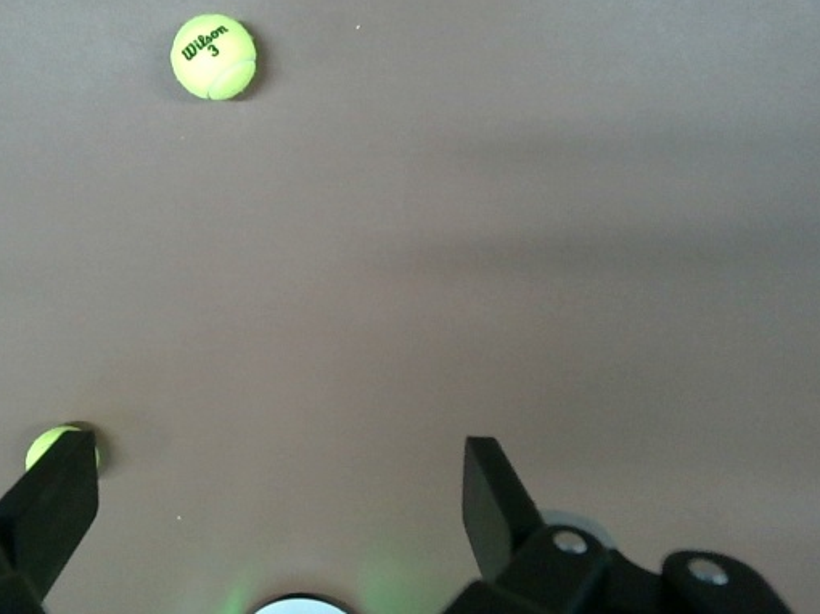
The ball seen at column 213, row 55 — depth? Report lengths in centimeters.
I'd estimate 48.5 centimeters.
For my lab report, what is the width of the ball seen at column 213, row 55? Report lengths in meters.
Just about 0.066 meters.
